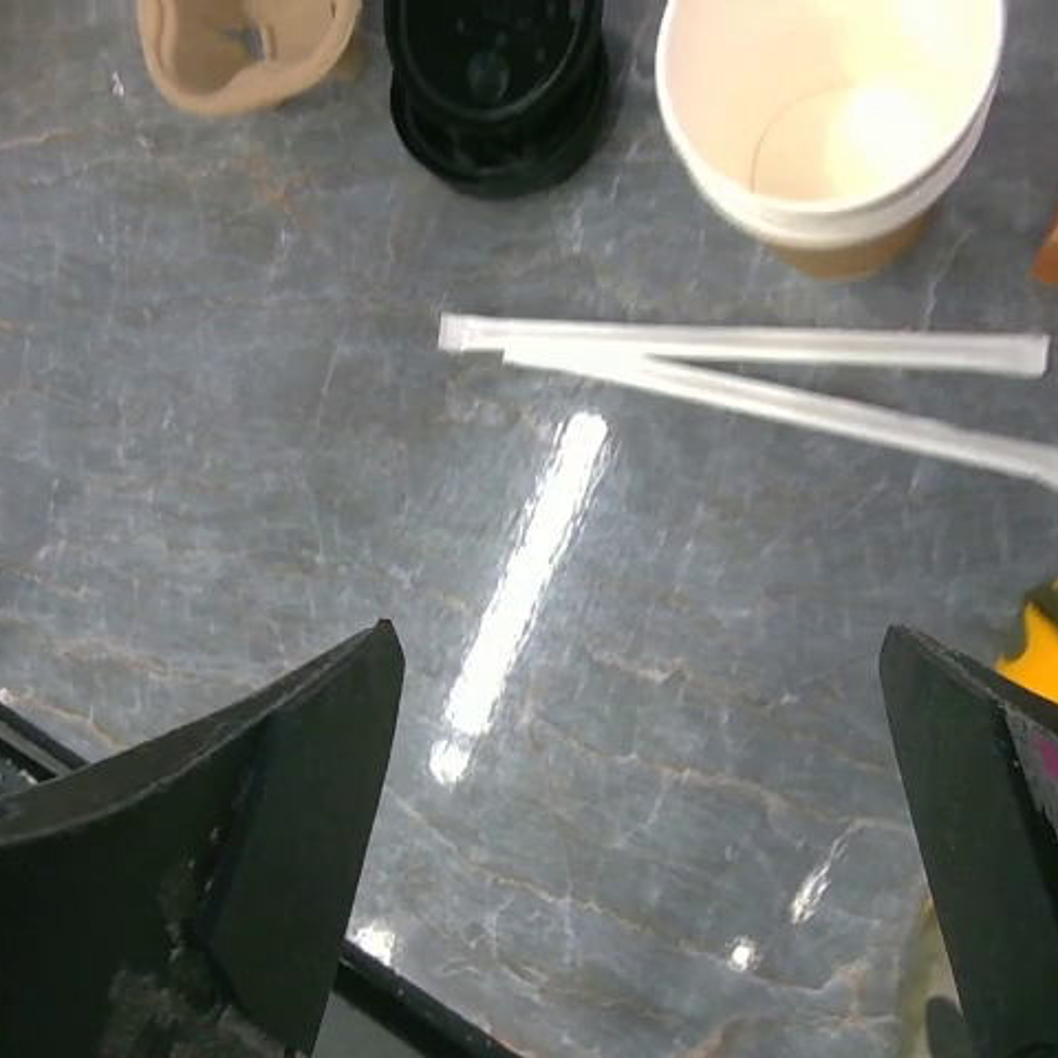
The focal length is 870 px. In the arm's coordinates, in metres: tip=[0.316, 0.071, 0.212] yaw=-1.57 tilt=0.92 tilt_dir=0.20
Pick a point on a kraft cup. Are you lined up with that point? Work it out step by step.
Kraft cup: pixel (823, 142)
Going straight down, the gripper lands at: (770, 597)
Gap right in the picture ≈ 0.025 m
Gap up in the picture ≈ 0.161 m
Picture right, in the arm's axes = (cos(yaw), sin(yaw)) = (cos(-1.57), sin(-1.57)) = (0.001, -1.000)
Picture up, in the arm's axes = (-sin(yaw), cos(yaw)) = (1.000, 0.001)
Move = gap right * picture right + gap up * picture up = 0.025 * (0.001, -1.000) + 0.161 * (1.000, 0.001) = (0.161, -0.025) m
New position = tip + move = (0.316, 0.071) + (0.161, -0.025) = (0.477, 0.046) m
Length of the move = sqrt(0.161^2 + (-0.025)^2) = 0.163 m
Lined up (within 0.02 m)? 0.163 >= 0.02, so no
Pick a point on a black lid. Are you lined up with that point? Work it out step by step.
Black lid: pixel (481, 65)
Going straight down, the gripper lands at: (770, 597)
Gap right in the picture ≈ -0.108 m
Gap up in the picture ≈ 0.211 m
Picture right, in the arm's axes = (cos(yaw), sin(yaw)) = (cos(-1.57), sin(-1.57)) = (0.001, -1.000)
Picture up, in the arm's axes = (-sin(yaw), cos(yaw)) = (1.000, 0.001)
Move = gap right * picture right + gap up * picture up = -0.108 * (0.001, -1.000) + 0.211 * (1.000, 0.001) = (0.211, 0.108) m
New position = tip + move = (0.316, 0.071) + (0.211, 0.108) = (0.527, 0.179) m
Length of the move = sqrt(0.211^2 + 0.108^2) = 0.237 m
Lined up (within 0.02 m)? 0.237 >= 0.02, so no
